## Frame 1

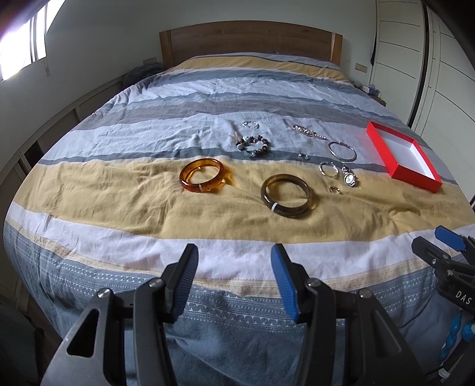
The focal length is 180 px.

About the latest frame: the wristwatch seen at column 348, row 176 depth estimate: 29.5 centimeters
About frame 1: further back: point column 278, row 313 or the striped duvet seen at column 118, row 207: the striped duvet seen at column 118, row 207
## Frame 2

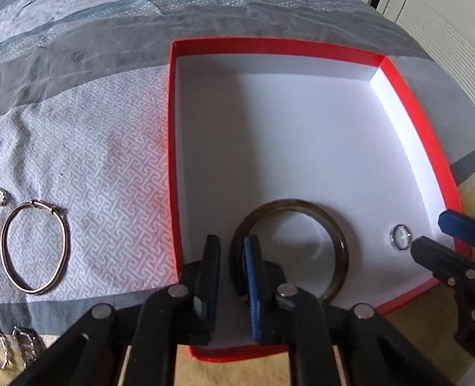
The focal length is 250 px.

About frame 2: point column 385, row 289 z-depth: 14.7 centimeters
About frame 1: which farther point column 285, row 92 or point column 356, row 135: point column 285, row 92
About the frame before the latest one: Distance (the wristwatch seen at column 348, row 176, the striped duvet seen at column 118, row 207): 41.1 centimeters
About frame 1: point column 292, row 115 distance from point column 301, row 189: 29.7 centimeters
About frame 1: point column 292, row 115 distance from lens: 45.2 centimeters
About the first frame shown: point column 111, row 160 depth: 33.7 centimeters
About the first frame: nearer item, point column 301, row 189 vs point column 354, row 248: point column 354, row 248
